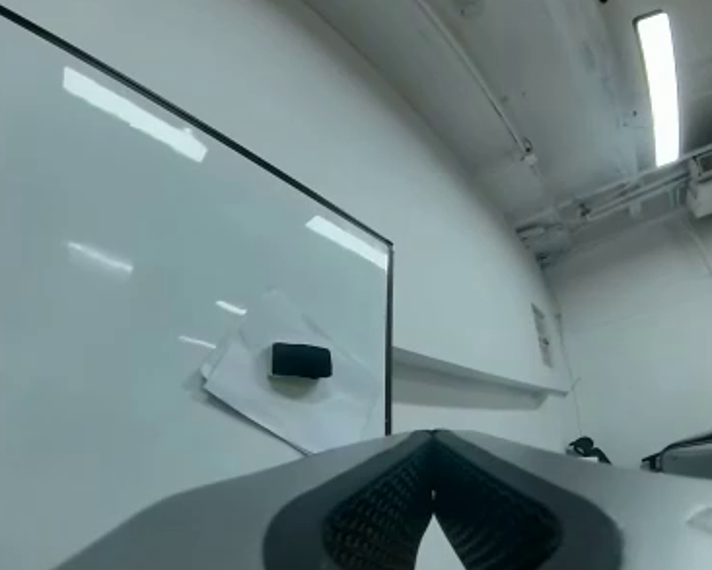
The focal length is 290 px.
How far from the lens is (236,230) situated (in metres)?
0.552

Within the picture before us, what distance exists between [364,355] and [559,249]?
364.5cm

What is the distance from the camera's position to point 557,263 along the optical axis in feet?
10.624

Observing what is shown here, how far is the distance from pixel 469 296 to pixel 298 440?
4.295 feet

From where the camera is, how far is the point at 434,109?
195.9 centimetres

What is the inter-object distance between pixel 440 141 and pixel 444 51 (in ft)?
2.312

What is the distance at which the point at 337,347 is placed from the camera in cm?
60.9

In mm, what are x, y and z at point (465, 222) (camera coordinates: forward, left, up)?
(1905, -744, 443)

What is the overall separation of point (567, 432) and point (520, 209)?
244.3 cm

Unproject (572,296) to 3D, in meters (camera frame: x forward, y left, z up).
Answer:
(2.927, -2.620, -0.131)

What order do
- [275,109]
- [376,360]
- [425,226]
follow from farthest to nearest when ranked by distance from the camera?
[425,226] > [275,109] > [376,360]

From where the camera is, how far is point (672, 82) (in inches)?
37.93

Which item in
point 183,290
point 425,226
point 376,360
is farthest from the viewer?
point 425,226

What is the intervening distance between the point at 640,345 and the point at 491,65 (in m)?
3.158

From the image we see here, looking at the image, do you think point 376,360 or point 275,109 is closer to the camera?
point 376,360

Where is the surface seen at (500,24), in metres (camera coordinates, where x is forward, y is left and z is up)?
(1.464, -0.859, 1.832)

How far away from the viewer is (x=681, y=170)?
5.967 ft

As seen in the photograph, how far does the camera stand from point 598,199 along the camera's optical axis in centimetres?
245.0

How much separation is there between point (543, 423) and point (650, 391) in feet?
4.532

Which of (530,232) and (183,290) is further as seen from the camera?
(530,232)

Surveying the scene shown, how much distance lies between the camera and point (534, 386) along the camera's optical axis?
1.819m

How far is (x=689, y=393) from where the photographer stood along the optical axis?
159.0 centimetres

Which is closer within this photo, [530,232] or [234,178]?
[234,178]
